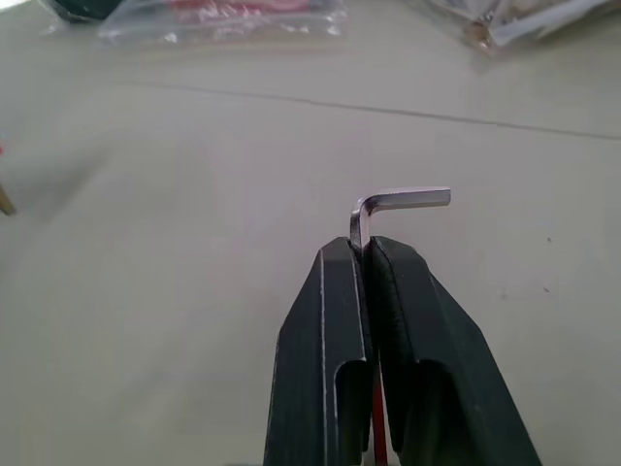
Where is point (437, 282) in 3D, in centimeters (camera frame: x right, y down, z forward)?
(2.5, 0.9, 7.3)

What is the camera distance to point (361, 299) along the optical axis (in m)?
0.068

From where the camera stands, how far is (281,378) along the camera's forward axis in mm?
59

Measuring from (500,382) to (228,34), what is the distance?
405 mm

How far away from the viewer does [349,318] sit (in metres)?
0.064

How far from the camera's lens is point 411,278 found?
71 millimetres

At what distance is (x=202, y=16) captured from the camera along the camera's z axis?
38.8 cm

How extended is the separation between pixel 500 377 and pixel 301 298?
0.115 ft

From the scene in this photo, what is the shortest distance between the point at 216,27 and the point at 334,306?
0.400m

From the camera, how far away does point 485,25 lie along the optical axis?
0.268 meters

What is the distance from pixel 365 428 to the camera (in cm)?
6.3

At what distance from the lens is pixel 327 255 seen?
83 millimetres

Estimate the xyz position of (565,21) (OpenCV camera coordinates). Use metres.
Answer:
(0.179, -0.147, 0.266)

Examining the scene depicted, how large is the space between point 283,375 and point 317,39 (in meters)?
0.355

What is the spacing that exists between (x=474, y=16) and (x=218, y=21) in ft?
0.803

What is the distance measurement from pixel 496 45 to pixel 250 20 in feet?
0.749

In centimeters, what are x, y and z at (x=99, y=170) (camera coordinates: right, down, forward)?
(-13.9, -4.2, 25.6)

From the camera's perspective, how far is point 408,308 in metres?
0.065
